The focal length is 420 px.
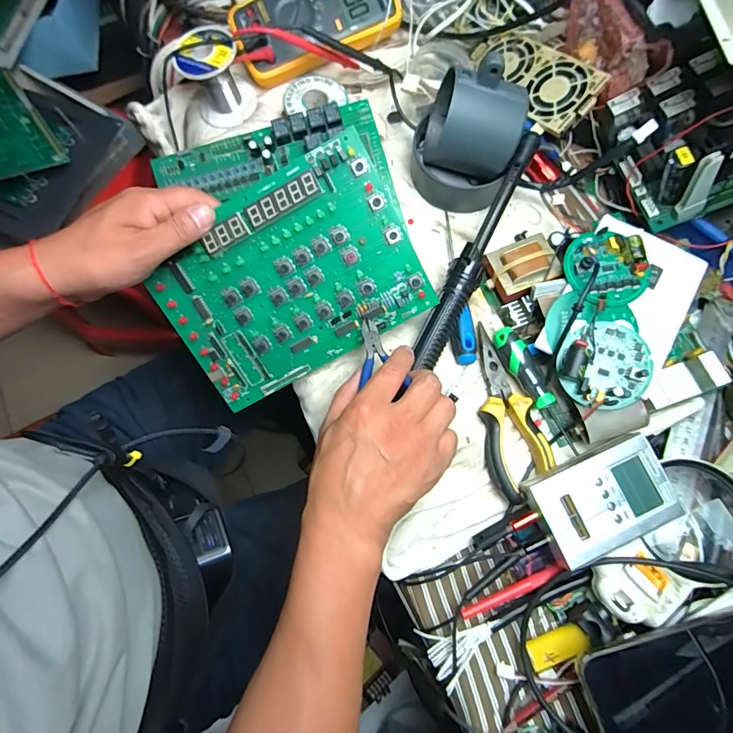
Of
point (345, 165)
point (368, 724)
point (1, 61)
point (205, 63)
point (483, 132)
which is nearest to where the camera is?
point (345, 165)

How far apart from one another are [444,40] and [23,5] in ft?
2.124

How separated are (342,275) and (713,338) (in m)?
0.341

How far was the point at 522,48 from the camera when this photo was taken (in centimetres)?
43.1

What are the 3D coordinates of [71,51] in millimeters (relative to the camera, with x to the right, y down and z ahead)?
(-472, -505, 669)

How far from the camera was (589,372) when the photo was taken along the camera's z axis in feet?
1.146

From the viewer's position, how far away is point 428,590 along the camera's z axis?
1.174ft

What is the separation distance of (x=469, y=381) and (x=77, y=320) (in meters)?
0.907

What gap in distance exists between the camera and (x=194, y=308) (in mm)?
368

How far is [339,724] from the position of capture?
26.1 centimetres

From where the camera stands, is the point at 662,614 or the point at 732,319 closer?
the point at 662,614

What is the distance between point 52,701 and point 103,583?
2.82 inches

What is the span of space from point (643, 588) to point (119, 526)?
0.414 metres

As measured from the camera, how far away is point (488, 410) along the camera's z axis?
36.1 centimetres

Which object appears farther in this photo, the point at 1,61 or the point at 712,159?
the point at 1,61

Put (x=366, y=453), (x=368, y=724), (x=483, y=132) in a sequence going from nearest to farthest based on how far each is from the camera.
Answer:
(x=366, y=453) < (x=483, y=132) < (x=368, y=724)

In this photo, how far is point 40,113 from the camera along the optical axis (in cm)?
61.2

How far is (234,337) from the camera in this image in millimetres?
377

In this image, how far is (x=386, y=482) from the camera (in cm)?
28.9

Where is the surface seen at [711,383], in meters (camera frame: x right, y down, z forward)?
(0.287, 0.014, 0.348)

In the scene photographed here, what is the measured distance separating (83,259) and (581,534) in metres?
0.418

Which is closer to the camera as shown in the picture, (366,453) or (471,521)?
(366,453)

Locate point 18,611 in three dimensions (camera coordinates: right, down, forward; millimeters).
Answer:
(-208, 146, 250)
